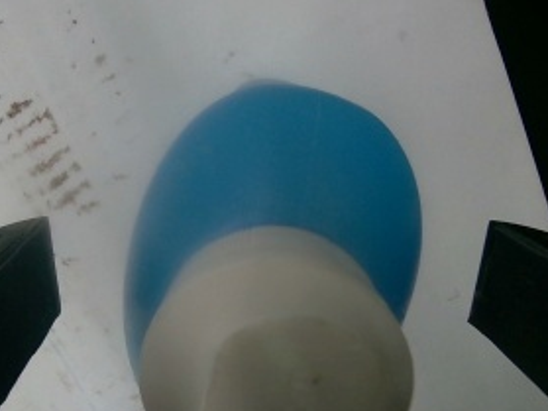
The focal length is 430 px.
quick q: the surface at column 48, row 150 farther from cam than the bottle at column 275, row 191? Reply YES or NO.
YES
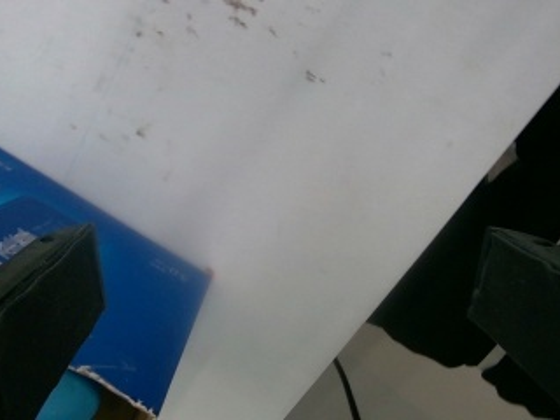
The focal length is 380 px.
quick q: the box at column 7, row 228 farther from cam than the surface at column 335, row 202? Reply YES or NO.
NO
